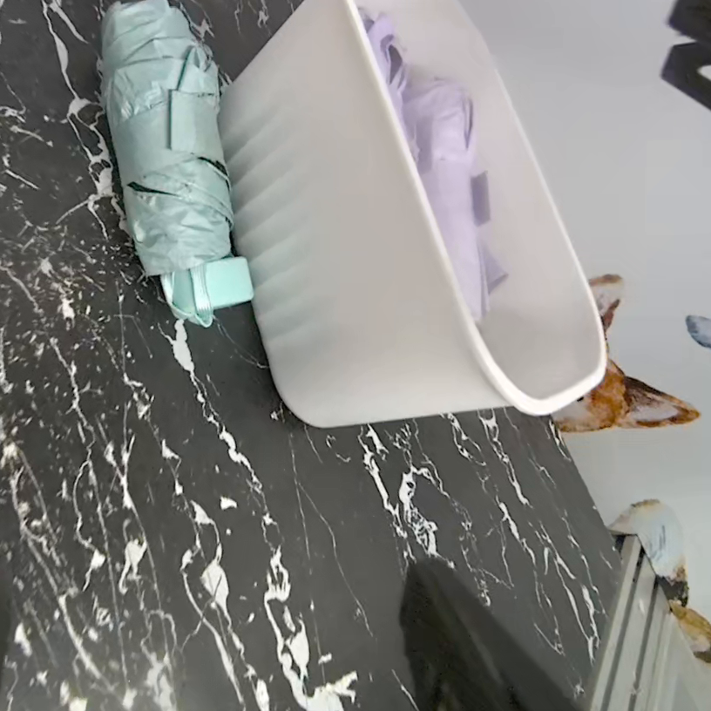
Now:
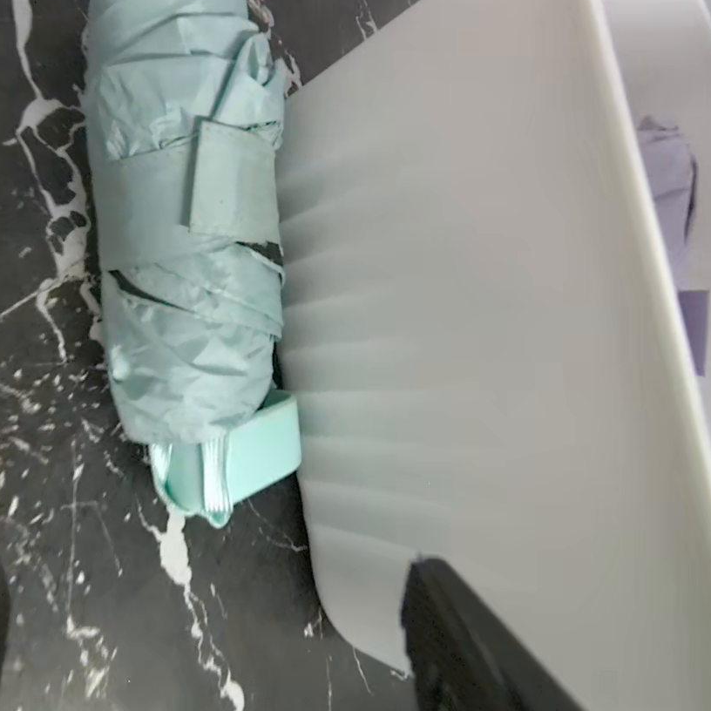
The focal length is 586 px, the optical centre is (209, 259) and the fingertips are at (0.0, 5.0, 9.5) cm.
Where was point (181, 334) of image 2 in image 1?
[173, 208]
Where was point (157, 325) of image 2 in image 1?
[158, 205]
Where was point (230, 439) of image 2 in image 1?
[207, 267]
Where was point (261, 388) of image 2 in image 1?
[224, 245]
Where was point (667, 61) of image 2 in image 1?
[443, 44]
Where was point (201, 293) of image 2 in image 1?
[181, 185]
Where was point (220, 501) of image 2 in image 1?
[205, 303]
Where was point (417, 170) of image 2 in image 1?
[290, 109]
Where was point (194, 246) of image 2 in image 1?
[175, 159]
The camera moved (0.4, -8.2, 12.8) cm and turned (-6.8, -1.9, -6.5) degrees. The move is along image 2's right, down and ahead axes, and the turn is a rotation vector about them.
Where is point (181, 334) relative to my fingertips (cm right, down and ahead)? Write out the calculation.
In image 1: (173, 208)
Lens distortion: small
With the camera's turn undone = (173, 208) rotated by (6.8, 1.9, 6.5) degrees = (202, 134)
Shift in y = 134 - 334 = -200 px
Pixels from centre = 134 - 259 = -125 px
Depth = (focal length * move down - pixels from centre * move ahead) / shift = (586 * (-8.2) - (-125) * 12.8) / (-200) = (-4805.2 - (-1600)) / (-200) = -3205.2 / (-200) = 16.0 cm
Right of the camera ≈ -0.8 cm
Down from the camera ≈ 1.9 cm
Offset = (right, down, depth) - fingertips = (-0.8, 1.9, 16.0) - (0.0, 5.0, 9.5) = (-0.8, -3.1, 6.5) cm
Is that point where the fingertips would close? no
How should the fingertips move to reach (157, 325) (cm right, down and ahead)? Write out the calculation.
In image 1: (158, 205)
Lens distortion: small
With the camera's turn undone = (158, 205) rotated by (6.8, 1.9, 6.5) degrees = (187, 130)
Shift in y = 130 - 325 = -195 px
Pixels from centre = 130 - 259 = -129 px
Depth = (focal length * move down - pixels from centre * move ahead) / shift = (586 * (-8.2) - (-129) * 12.8) / (-195) = (-4805.2 - (-1651.2)) / (-195) = -3154 / (-195) = 16.2 cm
Right of the camera = (x - centre x) * depth / focal length = (157 - 209) * 16.2 / 586 = -1.4 cm
Down from the camera = (y - centre y) * depth / focal length = (325 - 259) * 16.2 / 586 = 1.8 cm
Offset = (right, down, depth) - fingertips = (-1.4, 1.8, 16.2) - (0.0, 5.0, 9.5) = (-1.4, -3.2, 6.7) cm
Is that point where the fingertips would close? no
